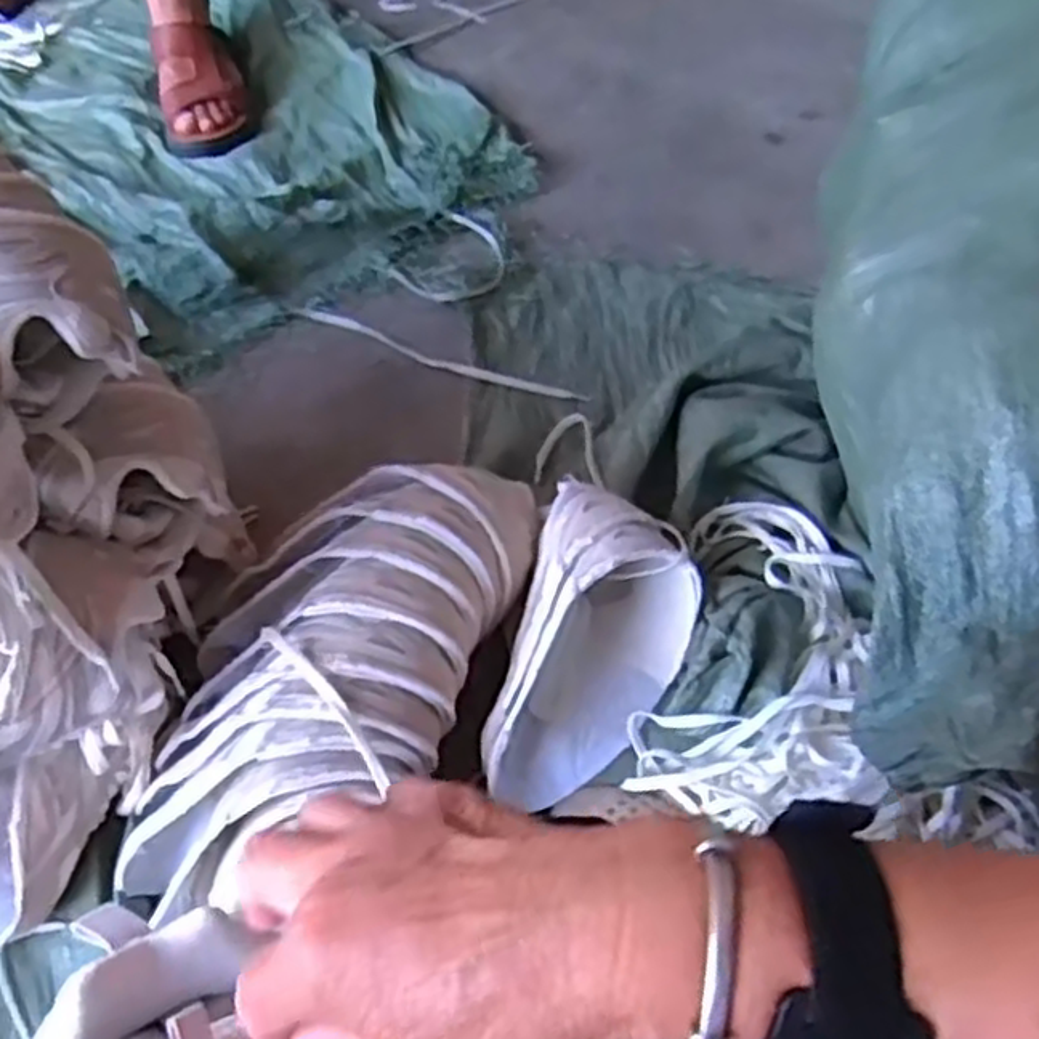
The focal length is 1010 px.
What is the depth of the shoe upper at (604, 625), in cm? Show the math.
Edge pixels: (623, 497), (530, 812)
Actual size ≈ 25.3 cm
Size in the image = √((623 − 530)² + (812 − 497)²) = 328 px
Distance from the camera = focal length × actual size ÷ size in the image = 1010 × 25.3 ÷ 328 = 77.9 cm
